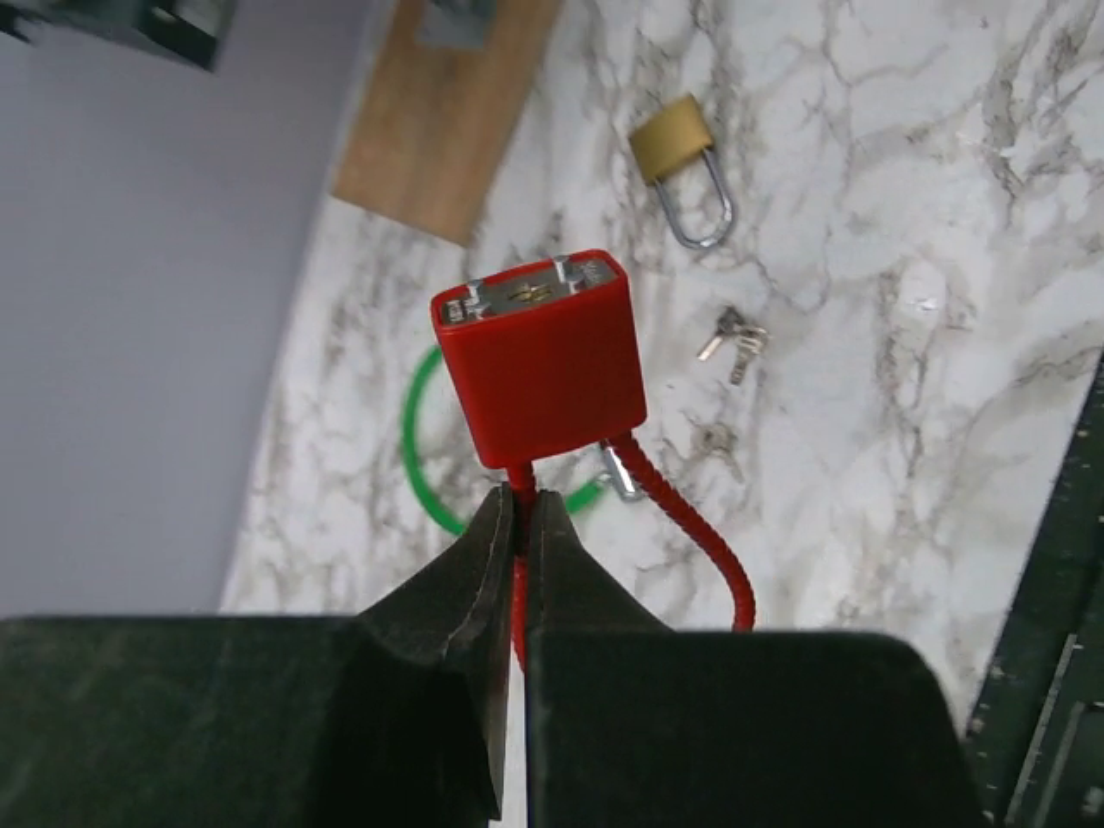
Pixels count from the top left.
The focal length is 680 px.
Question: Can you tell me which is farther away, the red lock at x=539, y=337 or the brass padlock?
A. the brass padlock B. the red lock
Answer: A

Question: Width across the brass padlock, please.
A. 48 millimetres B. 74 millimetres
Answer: A

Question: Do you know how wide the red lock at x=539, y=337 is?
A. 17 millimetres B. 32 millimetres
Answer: B

